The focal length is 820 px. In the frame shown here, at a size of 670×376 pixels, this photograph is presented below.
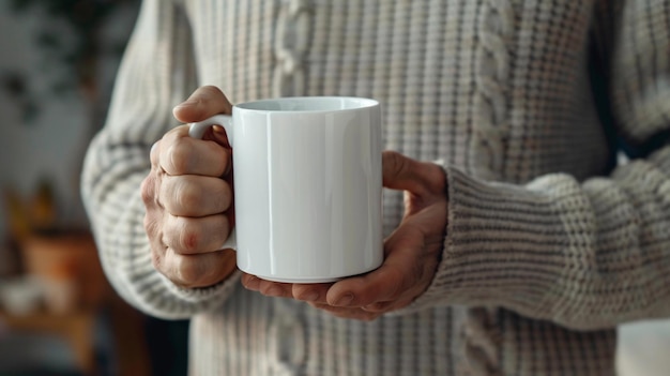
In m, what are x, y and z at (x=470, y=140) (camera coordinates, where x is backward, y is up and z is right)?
(-0.72, 0.04, 0.12)

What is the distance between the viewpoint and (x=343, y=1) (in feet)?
2.44

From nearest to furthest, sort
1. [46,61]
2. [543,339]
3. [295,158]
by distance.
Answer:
[295,158] < [543,339] < [46,61]

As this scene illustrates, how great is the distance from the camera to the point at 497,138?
0.72 meters

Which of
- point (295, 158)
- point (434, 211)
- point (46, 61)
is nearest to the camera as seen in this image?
point (295, 158)

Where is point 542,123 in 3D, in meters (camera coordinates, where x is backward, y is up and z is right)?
(-0.73, 0.06, 0.18)

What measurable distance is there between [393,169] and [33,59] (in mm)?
1765

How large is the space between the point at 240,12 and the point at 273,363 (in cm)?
33

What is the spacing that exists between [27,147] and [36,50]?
9.9 inches

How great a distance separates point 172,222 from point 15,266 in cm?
173

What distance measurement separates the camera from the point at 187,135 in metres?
0.51

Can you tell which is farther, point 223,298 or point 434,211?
point 223,298

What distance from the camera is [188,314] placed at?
75 centimetres

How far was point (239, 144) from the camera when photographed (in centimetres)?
49

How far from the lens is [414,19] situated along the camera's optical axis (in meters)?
0.73

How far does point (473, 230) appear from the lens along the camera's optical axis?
0.60 meters

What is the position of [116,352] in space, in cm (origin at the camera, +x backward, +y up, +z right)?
(-196, -39, -52)

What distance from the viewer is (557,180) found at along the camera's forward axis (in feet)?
2.19

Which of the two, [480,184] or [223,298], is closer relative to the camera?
[480,184]

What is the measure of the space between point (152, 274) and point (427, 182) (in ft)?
0.86

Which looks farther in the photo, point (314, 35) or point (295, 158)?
point (314, 35)

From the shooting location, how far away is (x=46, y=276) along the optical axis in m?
1.91

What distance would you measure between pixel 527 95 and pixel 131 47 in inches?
17.8
